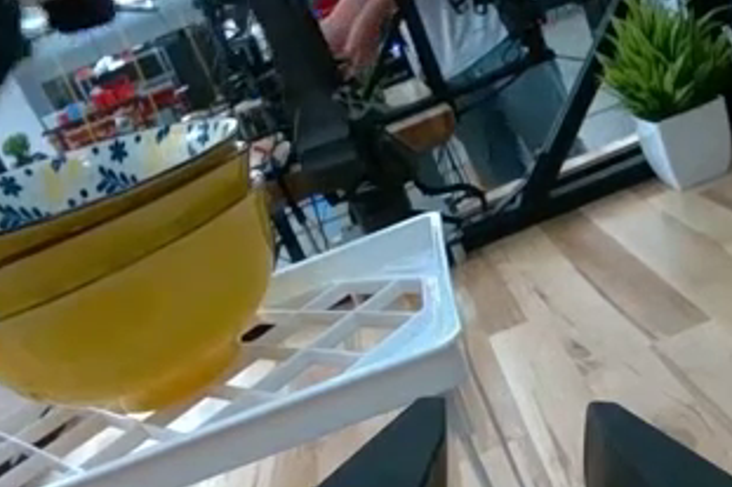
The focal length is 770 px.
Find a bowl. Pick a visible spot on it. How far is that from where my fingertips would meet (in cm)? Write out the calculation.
Where the fingertips would meet: pixel (531, 441), depth: about 11.0 cm
Bowl: pixel (128, 344), depth: about 24.1 cm
Ahead = object depth - fingertip depth = 24.1 - 11.0 = 13.1 cm
Right of the fingertips: about -11.5 cm
Down from the fingertips: about -0.8 cm
Total distance = sqrt(ahead^2 + right^2 + down^2) = sqrt(13.1^2 + (-11.5)^2 + (-0.8)^2) = 17.4 cm
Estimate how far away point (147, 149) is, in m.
0.295
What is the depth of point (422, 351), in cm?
21.4
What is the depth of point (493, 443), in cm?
45.1
